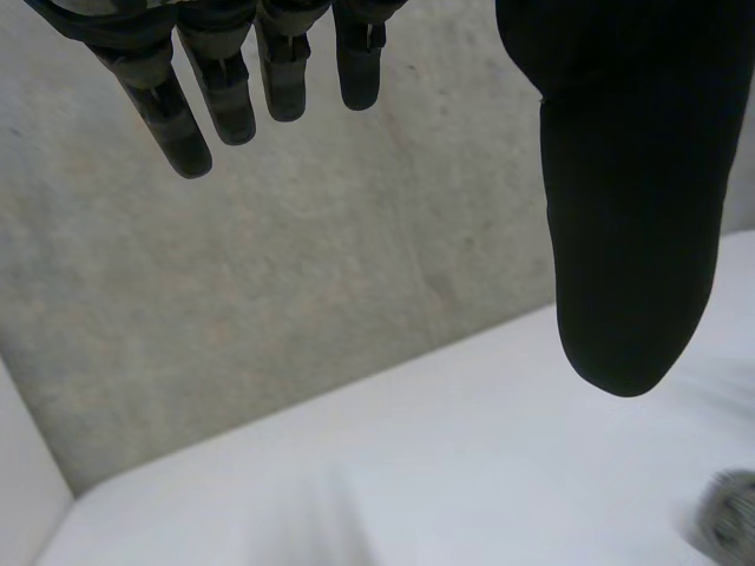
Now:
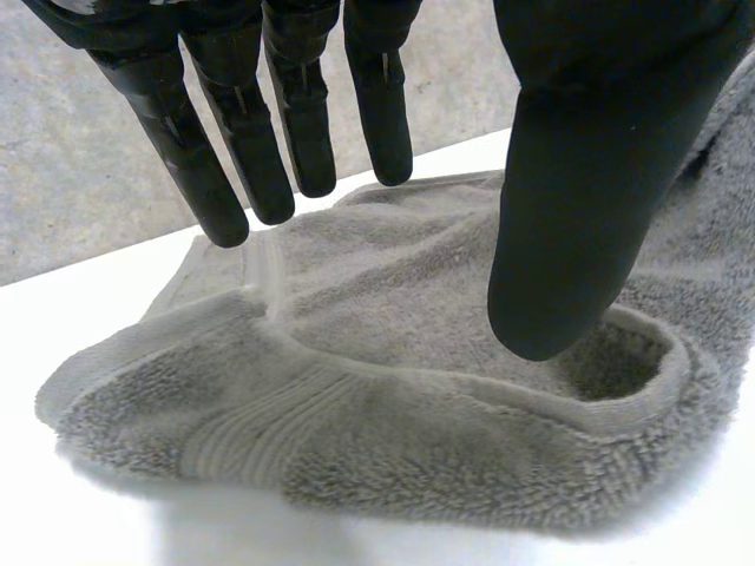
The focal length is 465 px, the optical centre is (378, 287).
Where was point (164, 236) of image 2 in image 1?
[414, 360]
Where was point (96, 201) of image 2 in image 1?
[368, 334]
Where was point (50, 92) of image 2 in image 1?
[346, 259]
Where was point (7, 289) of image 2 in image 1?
[311, 405]
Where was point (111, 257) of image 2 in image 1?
[379, 380]
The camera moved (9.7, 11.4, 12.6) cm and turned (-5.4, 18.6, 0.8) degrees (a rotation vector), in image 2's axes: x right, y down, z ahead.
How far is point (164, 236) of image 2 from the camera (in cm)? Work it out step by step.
Match in image 1: (414, 360)
Lens distortion: small
Without the rotation = (414, 360) rotated by (5.4, -18.6, -0.8) degrees = (262, 317)
Shift in x = 262 - 164 = 98 px
Pixels from centre = 262 - 378 = -116 px
Depth = (focal length * move right - pixels from centre * move ahead) / shift = (465 * 9.7 - (-116) * 12.6) / 98 = (4510.5 - (-1461.6)) / 98 = 5972.1 / 98 = 60.9 cm
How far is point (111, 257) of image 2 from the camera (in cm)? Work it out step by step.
Match in image 1: (379, 380)
Lens distortion: small
Without the rotation = (379, 380) rotated by (5.4, -18.6, -0.8) degrees = (225, 340)
Shift in x = 225 - 111 = 114 px
Pixels from centre = 225 - 378 = -153 px
Depth = (focal length * move right - pixels from centre * move ahead) / shift = (465 * 9.7 - (-153) * 12.6) / 114 = (4510.5 - (-1927.8)) / 114 = 6438.3 / 114 = 56.5 cm
